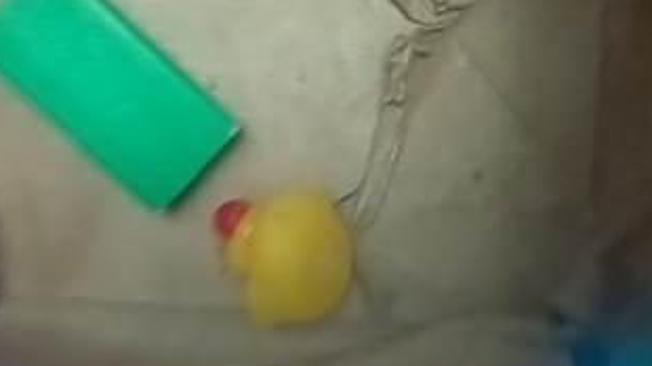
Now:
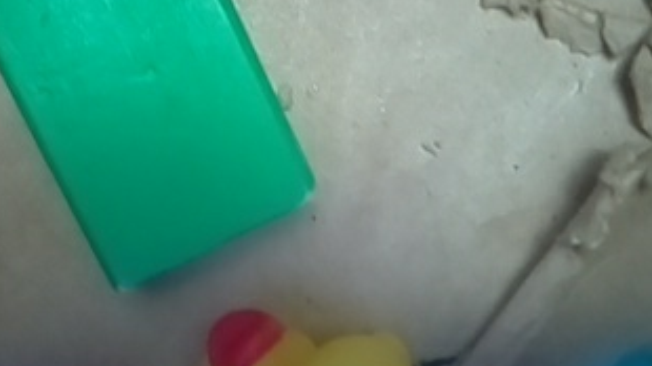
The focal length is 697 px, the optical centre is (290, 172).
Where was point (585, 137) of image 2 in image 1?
[385, 37]
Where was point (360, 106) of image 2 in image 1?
[253, 71]
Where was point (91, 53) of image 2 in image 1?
[98, 101]
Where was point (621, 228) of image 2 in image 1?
[424, 81]
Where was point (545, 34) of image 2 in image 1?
out of view
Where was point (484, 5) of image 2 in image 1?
out of view
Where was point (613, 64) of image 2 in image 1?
out of view
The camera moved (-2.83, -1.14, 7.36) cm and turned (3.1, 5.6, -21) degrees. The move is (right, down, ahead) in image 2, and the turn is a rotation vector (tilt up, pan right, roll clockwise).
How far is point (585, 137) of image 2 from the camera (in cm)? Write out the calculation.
In image 1: (385, 37)
Lens distortion: small
Corrected for the turn = (385, 37) rotated by (-3.1, -5.6, 21) degrees = (352, 106)
Shift in x = 352 − 585 = -233 px
Pixels from centre = 352 − 290 = 62 px
Depth = (focal length × move right − pixels from centre × move ahead) / shift = (697 × (-2.83) − 62 × 7.36) / (-233) = (-1972.51 − 456.32) / (-233) = -2428.83 / (-233) = 10.4 cm
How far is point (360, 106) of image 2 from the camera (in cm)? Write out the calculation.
In image 1: (253, 71)
Lens distortion: small
Corrected for the turn = (253, 71) rotated by (-3.1, -5.6, 21) degrees = (218, 89)
Shift in x = 218 − 360 = -142 px
Pixels from centre = 218 − 290 = -72 px
Depth = (focal length × move right − pixels from centre × move ahead) / shift = (697 × (-2.83) − (-72) × 7.36) / (-142) = (-1972.51 − (-529.92)) / (-142) = -1442.59 / (-142) = 10.2 cm
